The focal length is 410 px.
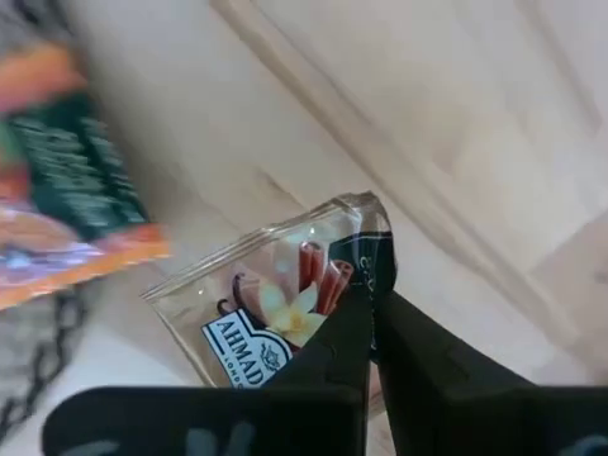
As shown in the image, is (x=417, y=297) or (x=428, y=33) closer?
(x=428, y=33)

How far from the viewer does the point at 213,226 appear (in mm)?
146

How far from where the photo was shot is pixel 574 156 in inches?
5.69

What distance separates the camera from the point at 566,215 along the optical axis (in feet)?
0.507

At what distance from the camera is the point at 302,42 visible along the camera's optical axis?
124 millimetres

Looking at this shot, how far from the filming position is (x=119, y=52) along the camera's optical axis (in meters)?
0.122

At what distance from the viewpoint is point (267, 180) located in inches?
5.52

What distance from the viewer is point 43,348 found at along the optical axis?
0.517 feet

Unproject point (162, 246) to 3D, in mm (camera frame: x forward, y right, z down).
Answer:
(140, -46, 6)

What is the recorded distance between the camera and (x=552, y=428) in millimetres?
35

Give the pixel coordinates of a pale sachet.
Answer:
(286, 298)

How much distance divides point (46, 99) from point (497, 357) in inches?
7.73

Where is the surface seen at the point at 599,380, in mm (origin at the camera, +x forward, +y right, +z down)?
(194, 147, 76)

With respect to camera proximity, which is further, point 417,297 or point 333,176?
point 417,297

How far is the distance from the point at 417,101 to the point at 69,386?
17.1cm

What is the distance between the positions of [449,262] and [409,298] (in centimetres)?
2.1

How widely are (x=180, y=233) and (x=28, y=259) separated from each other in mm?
47

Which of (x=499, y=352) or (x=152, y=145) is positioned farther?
(x=499, y=352)
